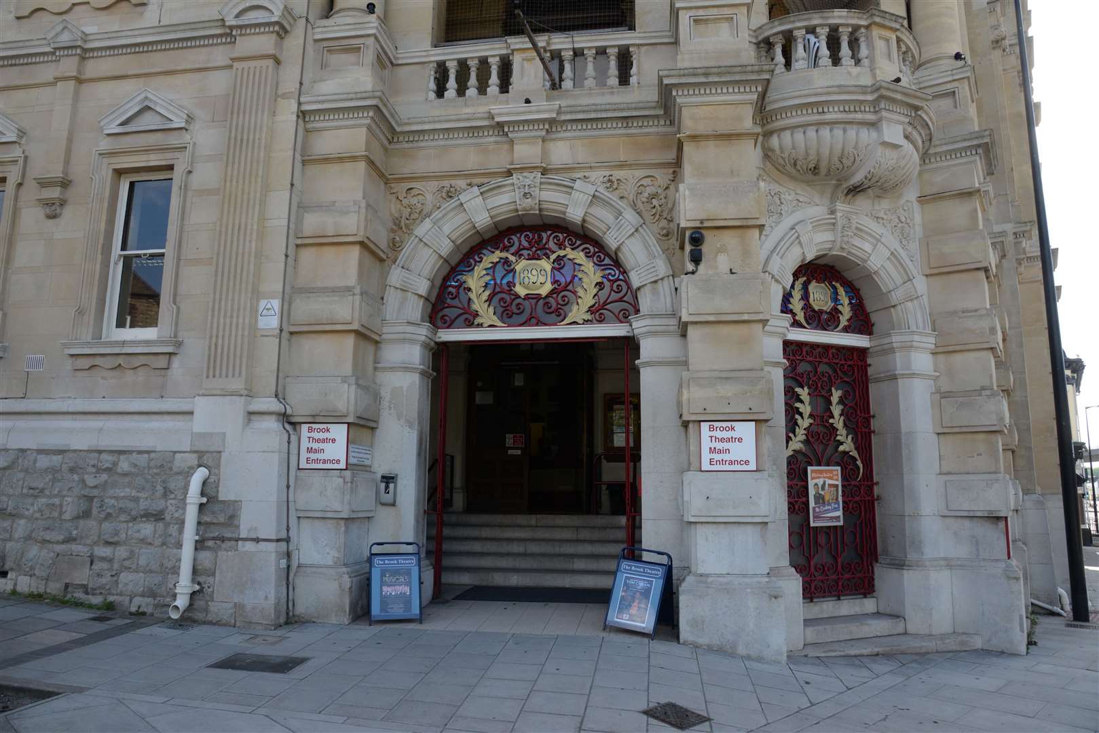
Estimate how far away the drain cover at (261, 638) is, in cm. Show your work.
Endpoints: (245, 639), (284, 639)
Physical span ≈ 38.6 cm
Span in pixels = 284 − 245 = 39 px
Focal length ≈ 710 px
Depth = focal length × physical span ÷ span in pixels = 710 × 38.6 ÷ 39 = 702.7 cm
